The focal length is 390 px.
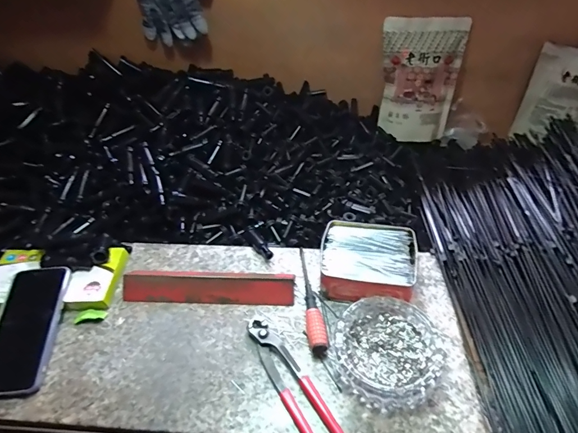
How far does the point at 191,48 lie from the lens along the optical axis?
0.73 m

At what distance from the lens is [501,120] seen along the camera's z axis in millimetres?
784

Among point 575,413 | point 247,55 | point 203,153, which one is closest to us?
point 575,413

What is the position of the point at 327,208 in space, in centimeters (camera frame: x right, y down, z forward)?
(6.0, -1.3, 59.2)

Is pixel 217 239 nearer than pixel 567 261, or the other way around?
pixel 567 261

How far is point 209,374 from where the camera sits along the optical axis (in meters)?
0.46

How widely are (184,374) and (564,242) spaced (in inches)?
20.59

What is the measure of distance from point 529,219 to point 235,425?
0.49 metres

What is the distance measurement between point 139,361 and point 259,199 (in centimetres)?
29.6

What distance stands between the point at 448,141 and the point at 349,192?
305mm

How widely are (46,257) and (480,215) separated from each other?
64.0 centimetres

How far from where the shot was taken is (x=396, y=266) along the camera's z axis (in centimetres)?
51.2

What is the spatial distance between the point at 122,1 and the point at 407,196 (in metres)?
0.63

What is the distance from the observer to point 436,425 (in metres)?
0.40

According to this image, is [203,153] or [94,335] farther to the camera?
[203,153]

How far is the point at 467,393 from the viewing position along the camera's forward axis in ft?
1.39

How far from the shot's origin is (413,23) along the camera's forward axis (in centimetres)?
66.6

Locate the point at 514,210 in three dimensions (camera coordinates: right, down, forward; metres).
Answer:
(0.340, -0.009, 0.579)

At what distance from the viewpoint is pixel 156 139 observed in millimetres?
669

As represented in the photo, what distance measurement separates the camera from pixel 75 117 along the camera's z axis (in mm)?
688

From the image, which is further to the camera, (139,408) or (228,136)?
(228,136)

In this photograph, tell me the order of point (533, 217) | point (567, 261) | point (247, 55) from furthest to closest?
1. point (247, 55)
2. point (533, 217)
3. point (567, 261)

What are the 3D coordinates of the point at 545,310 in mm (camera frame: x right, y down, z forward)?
(315, 116, 472)
